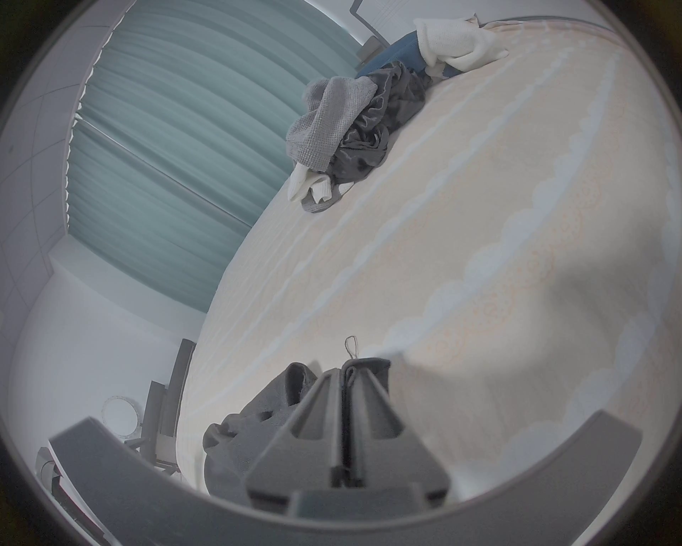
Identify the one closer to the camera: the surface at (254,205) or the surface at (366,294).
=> The surface at (366,294)
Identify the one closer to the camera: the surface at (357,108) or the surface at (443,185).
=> The surface at (443,185)
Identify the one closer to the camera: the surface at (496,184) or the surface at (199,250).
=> The surface at (496,184)
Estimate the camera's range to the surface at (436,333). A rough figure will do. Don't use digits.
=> Three inches
